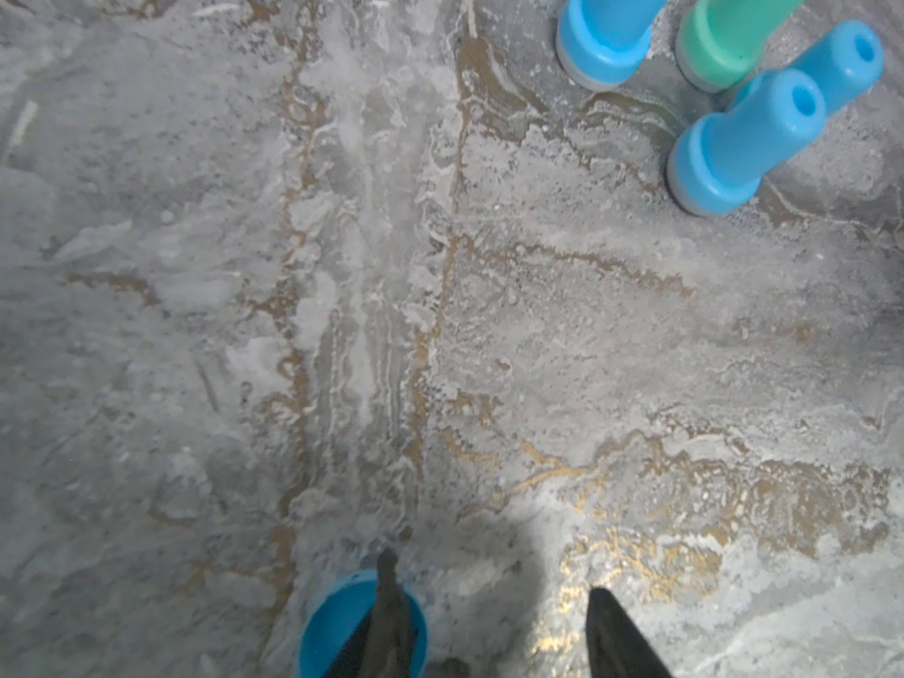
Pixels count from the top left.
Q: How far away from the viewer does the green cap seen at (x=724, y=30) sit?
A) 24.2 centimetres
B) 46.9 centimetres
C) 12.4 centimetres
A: C
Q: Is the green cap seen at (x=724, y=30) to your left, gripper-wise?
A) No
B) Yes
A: A
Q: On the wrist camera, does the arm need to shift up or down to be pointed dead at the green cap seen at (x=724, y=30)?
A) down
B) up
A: B
